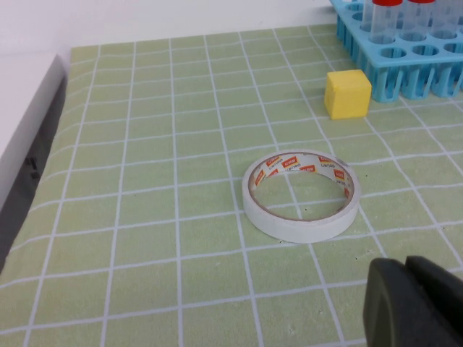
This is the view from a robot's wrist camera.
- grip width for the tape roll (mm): 92
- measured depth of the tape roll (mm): 334
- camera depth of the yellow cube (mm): 450
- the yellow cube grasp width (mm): 47
